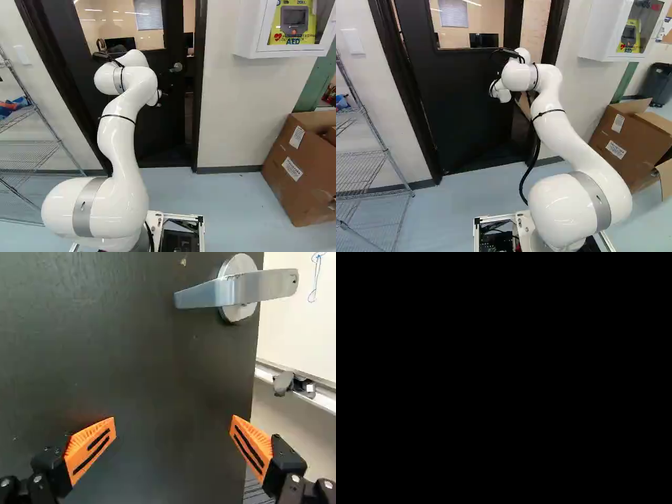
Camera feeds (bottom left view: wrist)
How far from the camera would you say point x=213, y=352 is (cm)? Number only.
23

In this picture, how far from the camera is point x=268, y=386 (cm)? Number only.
88

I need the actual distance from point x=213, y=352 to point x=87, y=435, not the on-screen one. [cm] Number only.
19

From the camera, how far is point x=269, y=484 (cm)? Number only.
11

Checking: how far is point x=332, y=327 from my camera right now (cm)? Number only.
50

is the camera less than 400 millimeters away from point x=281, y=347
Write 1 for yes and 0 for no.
0

